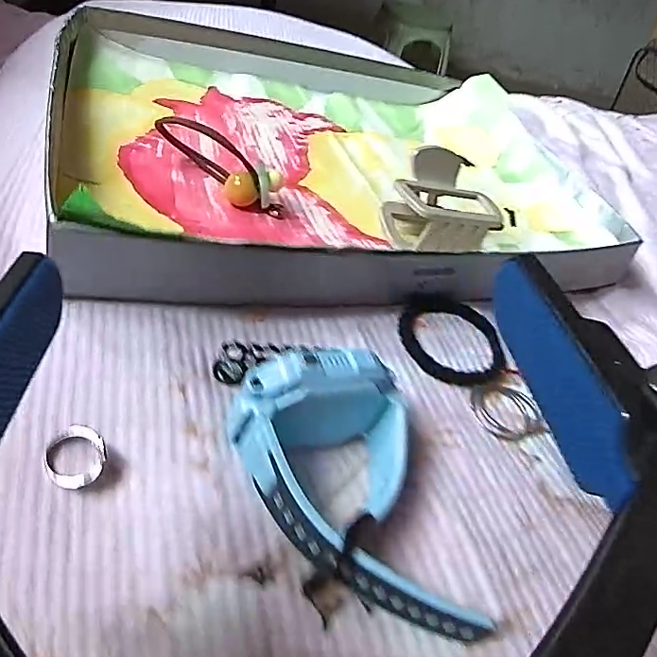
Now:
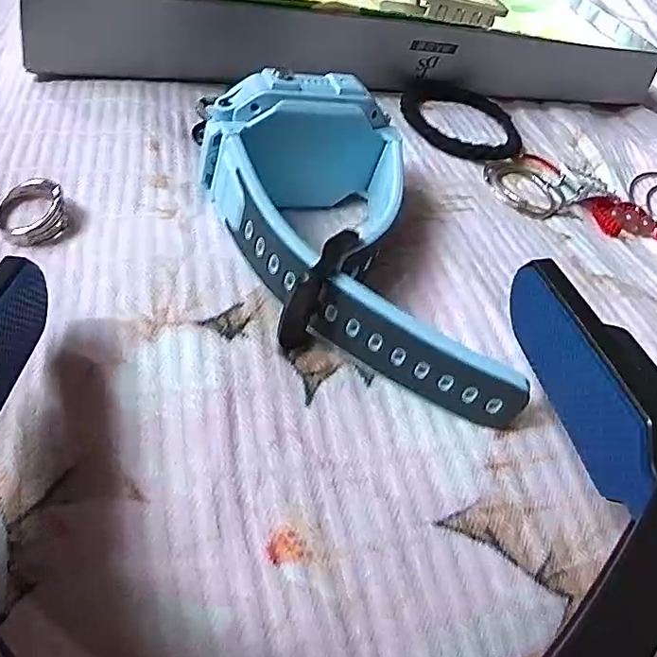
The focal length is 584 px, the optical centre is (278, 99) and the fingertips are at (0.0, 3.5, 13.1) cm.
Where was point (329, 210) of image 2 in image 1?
[335, 450]
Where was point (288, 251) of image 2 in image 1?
[313, 528]
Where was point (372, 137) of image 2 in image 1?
[380, 400]
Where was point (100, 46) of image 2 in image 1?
[124, 279]
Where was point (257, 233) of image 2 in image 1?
[286, 505]
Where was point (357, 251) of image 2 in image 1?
[371, 530]
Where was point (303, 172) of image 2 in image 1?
[319, 432]
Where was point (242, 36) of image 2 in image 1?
[259, 275]
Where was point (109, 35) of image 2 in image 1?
[132, 271]
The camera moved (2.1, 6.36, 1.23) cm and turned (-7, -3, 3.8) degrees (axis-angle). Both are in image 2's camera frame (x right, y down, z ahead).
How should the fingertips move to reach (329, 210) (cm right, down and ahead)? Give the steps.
In image 1: (335, 450)
Lens distortion: too large to triangulate
Depth by eye: about 16.6 cm
Right of the camera = (x - centre x) * depth / focal length = (329 - 278) * 16.6 / 584 = 1.4 cm
Down from the camera = (y - centre y) * depth / focal length = (210 - 99) * 16.6 / 584 = 3.2 cm
From the fingertips = (right, down, depth) - fingertips = (1.4, 3.2, 16.6) - (0.0, 3.5, 13.1) = (1.4, -0.3, 3.5) cm
Is that point where the fingertips would close? no
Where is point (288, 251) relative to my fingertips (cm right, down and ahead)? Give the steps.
In image 1: (313, 528)
Lens distortion: too large to triangulate
Depth by eye: about 12.1 cm
Right of the camera = (x - centre x) * depth / focal length = (288 - 278) * 12.1 / 584 = 0.2 cm
Down from the camera = (y - centre y) * depth / focal length = (251 - 99) * 12.1 / 584 = 3.1 cm
From the fingertips = (right, down, depth) - fingertips = (0.2, 3.1, 12.1) - (0.0, 3.5, 13.1) = (0.2, -0.4, -1.0) cm
Is that point where the fingertips would close? yes
